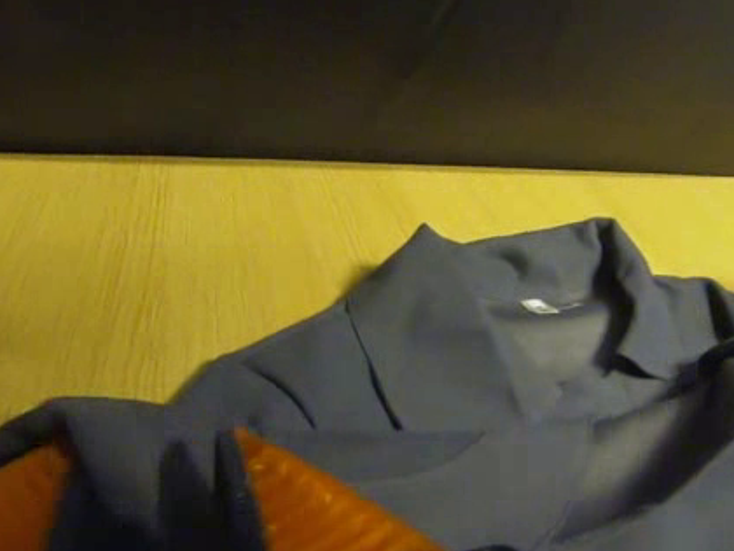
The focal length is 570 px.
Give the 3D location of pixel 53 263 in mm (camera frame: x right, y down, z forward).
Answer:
(-156, -4, 249)

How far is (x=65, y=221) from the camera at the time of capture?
0.273m

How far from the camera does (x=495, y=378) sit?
0.263m

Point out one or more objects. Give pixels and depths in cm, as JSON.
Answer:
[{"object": "wooden table", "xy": [25, 282], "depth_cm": 23.4}]

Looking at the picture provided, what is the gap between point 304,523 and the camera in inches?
4.31

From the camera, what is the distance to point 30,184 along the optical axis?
0.289 m

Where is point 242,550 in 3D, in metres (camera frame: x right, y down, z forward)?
(-0.018, 0.061, 0.096)

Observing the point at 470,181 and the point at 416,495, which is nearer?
the point at 416,495

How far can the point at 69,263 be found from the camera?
25.2cm

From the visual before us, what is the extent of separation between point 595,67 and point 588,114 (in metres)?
0.049

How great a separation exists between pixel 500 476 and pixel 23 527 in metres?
0.190

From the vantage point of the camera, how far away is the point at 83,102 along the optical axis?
11.22 inches

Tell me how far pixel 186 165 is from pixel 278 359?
176 mm

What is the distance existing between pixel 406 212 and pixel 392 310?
10.3 cm

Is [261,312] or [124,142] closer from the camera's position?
[261,312]

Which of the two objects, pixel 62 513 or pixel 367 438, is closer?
pixel 62 513

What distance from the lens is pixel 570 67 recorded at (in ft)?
1.135

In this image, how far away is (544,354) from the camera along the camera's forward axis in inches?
11.21
